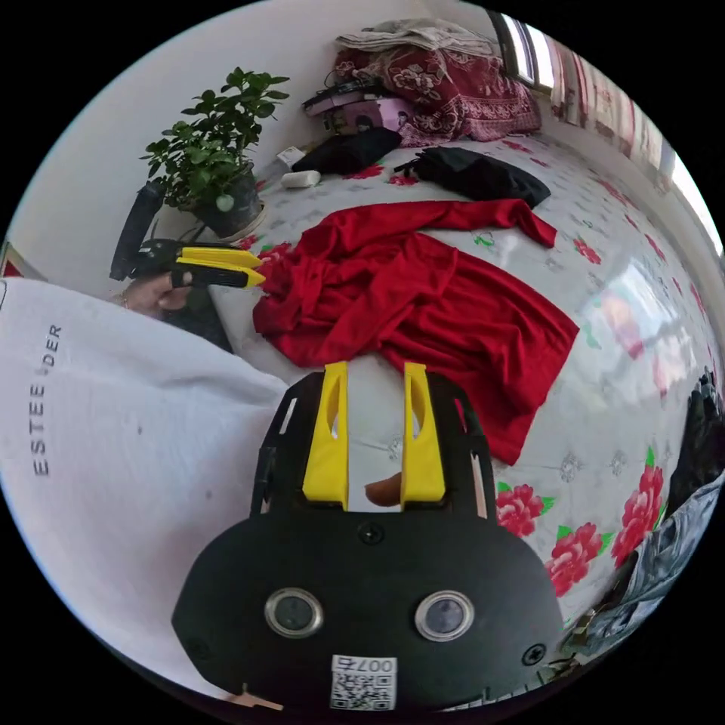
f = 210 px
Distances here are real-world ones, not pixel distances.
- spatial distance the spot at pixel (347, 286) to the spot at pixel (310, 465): 30.4 cm
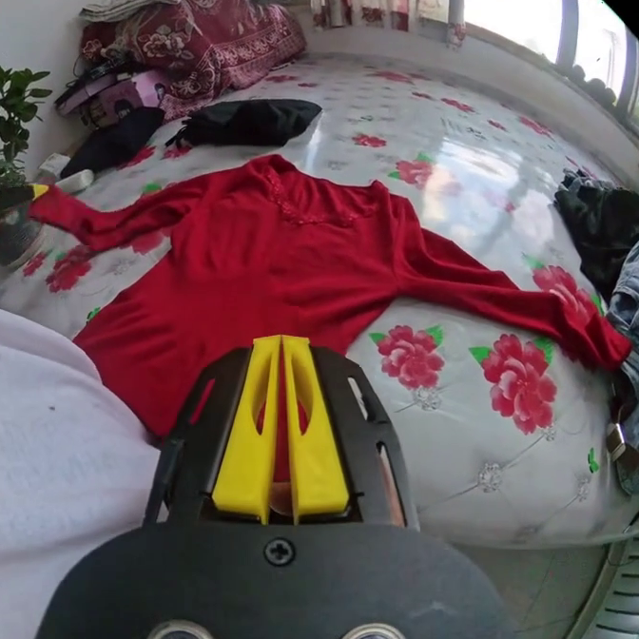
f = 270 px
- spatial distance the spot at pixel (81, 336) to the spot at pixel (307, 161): 53.1 cm
